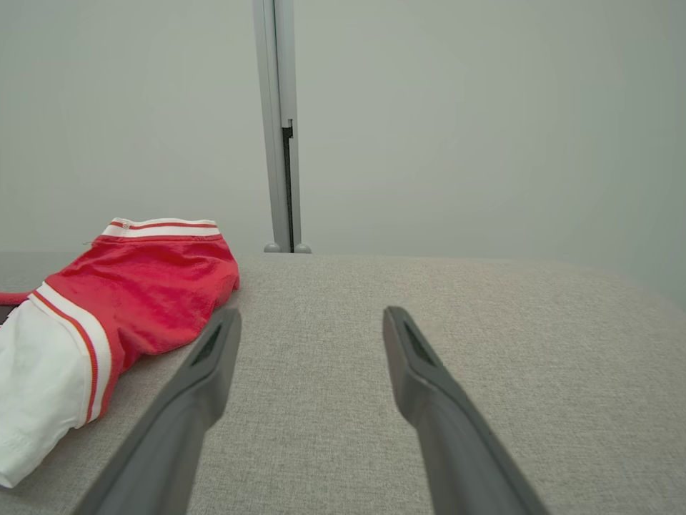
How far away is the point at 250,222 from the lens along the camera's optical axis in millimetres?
791

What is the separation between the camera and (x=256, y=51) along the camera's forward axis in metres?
0.659

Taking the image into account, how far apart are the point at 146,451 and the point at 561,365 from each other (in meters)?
0.306

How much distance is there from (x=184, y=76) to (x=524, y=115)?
645mm

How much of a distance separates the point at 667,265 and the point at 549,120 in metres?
0.438

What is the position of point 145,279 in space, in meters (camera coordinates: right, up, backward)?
(-0.162, -0.017, -0.273)

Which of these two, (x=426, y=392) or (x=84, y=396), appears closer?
(x=426, y=392)

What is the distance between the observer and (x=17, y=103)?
0.686 metres

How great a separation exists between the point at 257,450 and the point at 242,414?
0.029 metres

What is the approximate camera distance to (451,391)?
0.247ft

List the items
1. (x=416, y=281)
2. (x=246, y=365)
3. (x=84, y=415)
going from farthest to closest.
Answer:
1. (x=416, y=281)
2. (x=246, y=365)
3. (x=84, y=415)

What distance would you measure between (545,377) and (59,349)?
0.334 meters

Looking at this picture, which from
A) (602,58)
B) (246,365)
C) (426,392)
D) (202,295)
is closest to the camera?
(426,392)

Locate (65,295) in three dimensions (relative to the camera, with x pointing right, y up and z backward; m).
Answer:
(-0.204, -0.027, -0.236)

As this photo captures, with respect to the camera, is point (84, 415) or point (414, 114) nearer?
point (84, 415)

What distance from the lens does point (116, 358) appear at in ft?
0.660

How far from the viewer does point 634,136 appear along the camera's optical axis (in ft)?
2.320

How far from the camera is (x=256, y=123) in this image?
70.8 centimetres

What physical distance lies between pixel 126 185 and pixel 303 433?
2.524ft

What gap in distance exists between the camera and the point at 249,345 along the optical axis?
27.6 cm

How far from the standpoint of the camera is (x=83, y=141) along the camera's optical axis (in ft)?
2.357

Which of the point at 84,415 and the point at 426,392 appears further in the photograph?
the point at 84,415

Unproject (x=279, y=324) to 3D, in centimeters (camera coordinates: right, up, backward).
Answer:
(-5.6, -6.0, -30.6)
